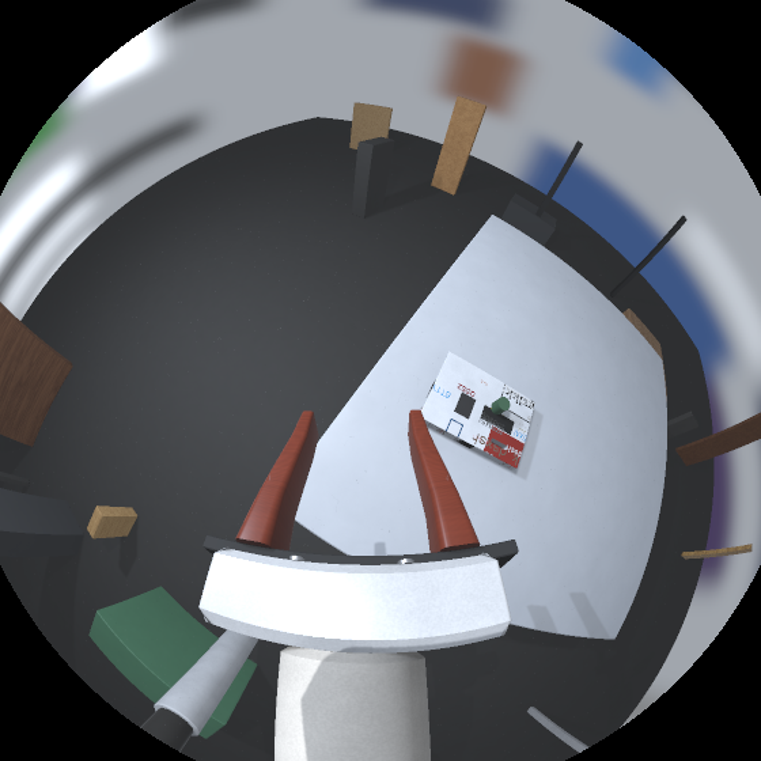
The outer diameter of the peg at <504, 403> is 2.0 cm.
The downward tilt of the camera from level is 66 degrees.
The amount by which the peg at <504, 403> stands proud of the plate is 2.0 cm.
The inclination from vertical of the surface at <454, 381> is 90 degrees.
